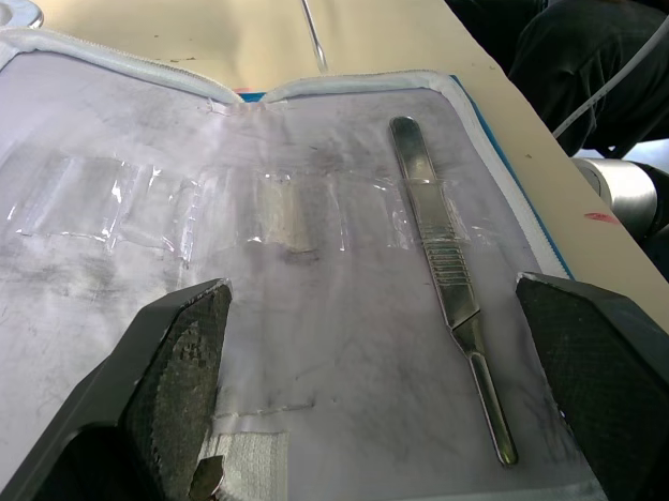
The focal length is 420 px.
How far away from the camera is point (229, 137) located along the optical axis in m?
0.145

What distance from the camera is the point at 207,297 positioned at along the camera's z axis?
81 millimetres

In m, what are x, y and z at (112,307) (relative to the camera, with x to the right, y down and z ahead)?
(-0.052, 0.013, 0.097)

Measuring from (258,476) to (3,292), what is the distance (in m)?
0.075

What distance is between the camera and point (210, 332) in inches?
3.21

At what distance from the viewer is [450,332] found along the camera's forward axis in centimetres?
9.6

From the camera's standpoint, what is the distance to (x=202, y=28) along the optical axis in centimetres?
23.5

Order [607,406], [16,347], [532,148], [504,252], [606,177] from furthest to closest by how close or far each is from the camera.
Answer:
[606,177]
[532,148]
[504,252]
[16,347]
[607,406]

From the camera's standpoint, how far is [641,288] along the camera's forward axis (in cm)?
11.1

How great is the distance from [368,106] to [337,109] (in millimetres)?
12

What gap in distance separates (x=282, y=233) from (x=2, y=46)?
171mm

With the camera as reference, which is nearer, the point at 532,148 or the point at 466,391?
the point at 466,391

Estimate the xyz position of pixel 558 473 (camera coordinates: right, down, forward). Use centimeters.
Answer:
(4.1, 4.1, 7.7)

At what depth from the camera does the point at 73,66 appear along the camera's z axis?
0.168 metres

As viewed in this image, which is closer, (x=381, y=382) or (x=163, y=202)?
(x=381, y=382)

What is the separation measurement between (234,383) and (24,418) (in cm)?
4.0

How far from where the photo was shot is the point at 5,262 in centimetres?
10.4

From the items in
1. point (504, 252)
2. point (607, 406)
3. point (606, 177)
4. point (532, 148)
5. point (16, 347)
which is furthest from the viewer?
point (606, 177)

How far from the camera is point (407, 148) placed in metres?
0.141

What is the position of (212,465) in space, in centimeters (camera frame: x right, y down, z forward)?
(-2.3, 4.0, 7.9)

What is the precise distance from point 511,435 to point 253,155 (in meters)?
0.106

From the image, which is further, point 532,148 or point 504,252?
point 532,148

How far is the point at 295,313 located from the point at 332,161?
2.29 inches
